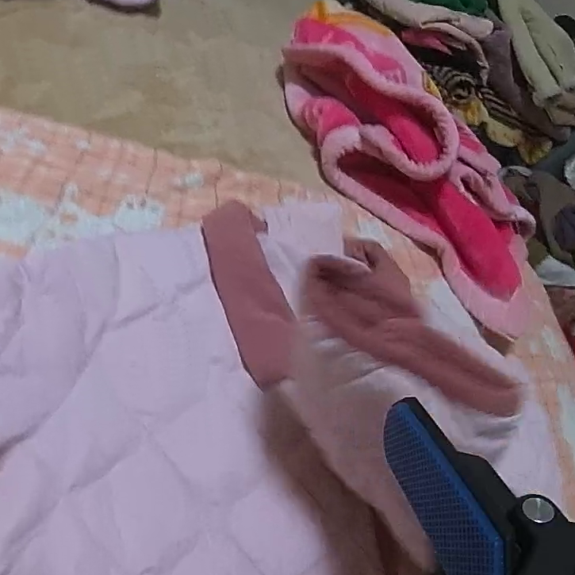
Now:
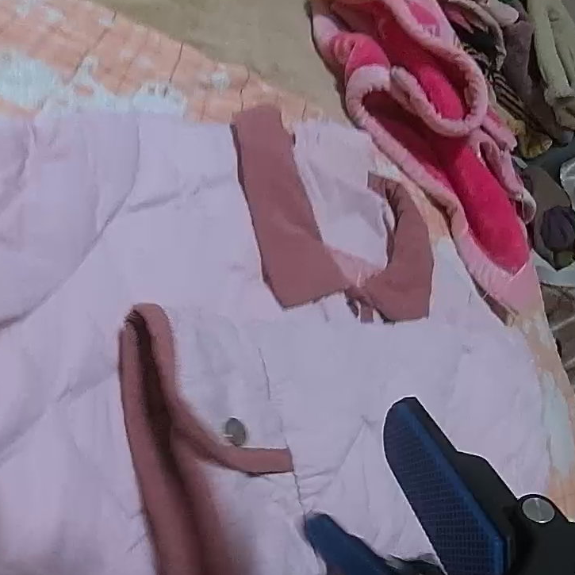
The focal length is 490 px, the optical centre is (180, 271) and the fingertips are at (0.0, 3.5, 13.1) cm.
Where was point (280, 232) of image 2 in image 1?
[253, 321]
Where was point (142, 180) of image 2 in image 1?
[123, 298]
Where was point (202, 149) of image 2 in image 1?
[175, 258]
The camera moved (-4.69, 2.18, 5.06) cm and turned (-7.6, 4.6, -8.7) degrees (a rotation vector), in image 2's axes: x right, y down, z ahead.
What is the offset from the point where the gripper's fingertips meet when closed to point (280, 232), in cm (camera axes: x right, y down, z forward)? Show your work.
In image 1: (253, 321)
Lens distortion: small
With the camera's turn undone = (253, 321) rotated by (7.6, -4.6, 8.7) degrees = (210, 263)
Disparity in x = 210 − 280 = -70 px
Pixels from centre = 210 − 180 = 30 px
Depth = (focal length × move right − pixels from centre × move ahead) / disparity = (490 × (-4.69) − 30 × 5.06) / (-70) = (-2298.1 − 151.8) / (-70) = -2449.9 / (-70) = 35.0 cm
Right of the camera ≈ 7.3 cm
Down from the camera ≈ -2.8 cm
From the fingertips = (right, down, depth) − fingertips = (7.3, -2.8, 35.0) − (0.0, 3.5, 13.1) = (7.3, -6.3, 21.9) cm
If I closed now, would that point be between the fingertips? no
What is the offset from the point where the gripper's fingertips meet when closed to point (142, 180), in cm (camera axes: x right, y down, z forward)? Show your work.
In image 1: (123, 298)
Lens distortion: small
With the camera's turn undone = (123, 298) rotated by (7.6, -4.6, 8.7) degrees = (84, 221)
Disparity in x = 84 − 142 = -58 px
Pixels from centre = 84 − 180 = -96 px
Depth = (focal length × move right − pixels from centre × move ahead) / disparity = (490 × (-4.69) − (-96) × 5.06) / (-58) = (-2298.1 − (-485.76)) / (-58) = -1812.34 / (-58) = 31.2 cm
Right of the camera = (x − centre x) × depth / focal length = (142 − 180) × 31.2 / 490 = -2.4 cm
Down from the camera = (y − centre y) × depth / focal length = (180 − 271) × 31.2 / 490 = -5.8 cm
From the fingertips = (right, down, depth) − fingertips = (-2.4, -5.8, 31.2) − (0.0, 3.5, 13.1) = (-2.4, -9.3, 18.1) cm
If I closed now, would that point be between the fingertips? no
